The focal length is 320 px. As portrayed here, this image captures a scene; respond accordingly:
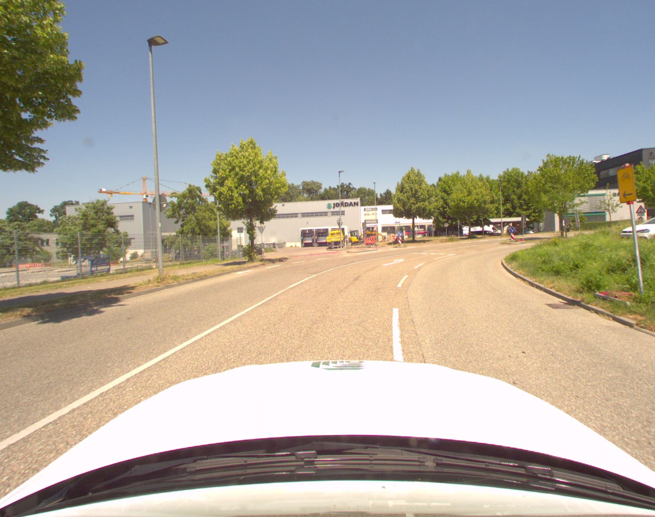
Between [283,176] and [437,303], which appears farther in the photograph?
[283,176]

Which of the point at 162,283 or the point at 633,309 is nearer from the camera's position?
the point at 633,309

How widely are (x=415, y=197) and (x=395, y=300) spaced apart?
3910cm

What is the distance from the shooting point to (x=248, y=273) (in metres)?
14.7

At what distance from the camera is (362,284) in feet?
34.2

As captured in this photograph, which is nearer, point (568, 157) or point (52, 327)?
point (52, 327)

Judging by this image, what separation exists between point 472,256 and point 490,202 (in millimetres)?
25825

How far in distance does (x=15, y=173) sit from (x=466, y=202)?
43.5 m

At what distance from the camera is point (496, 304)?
274 inches

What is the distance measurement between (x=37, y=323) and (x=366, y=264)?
1395 centimetres

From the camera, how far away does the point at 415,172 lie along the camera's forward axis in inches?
1765

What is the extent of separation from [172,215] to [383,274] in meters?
33.4

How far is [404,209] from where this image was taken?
142ft

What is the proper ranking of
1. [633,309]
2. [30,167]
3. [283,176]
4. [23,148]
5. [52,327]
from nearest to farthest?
[633,309], [52,327], [23,148], [30,167], [283,176]

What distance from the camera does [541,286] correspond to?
344 inches

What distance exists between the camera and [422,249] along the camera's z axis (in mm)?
30447

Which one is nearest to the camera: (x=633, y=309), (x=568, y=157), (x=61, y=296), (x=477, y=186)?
(x=633, y=309)

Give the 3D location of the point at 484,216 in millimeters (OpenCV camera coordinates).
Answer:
(25571, -6720, 51741)

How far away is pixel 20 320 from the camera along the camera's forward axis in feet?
20.6

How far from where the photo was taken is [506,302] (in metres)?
7.14

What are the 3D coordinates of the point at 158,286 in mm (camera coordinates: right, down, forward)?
(-5190, 825, 10231)

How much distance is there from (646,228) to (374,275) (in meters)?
12.6

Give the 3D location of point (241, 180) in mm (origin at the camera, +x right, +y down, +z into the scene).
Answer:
(-4929, -4439, 18577)
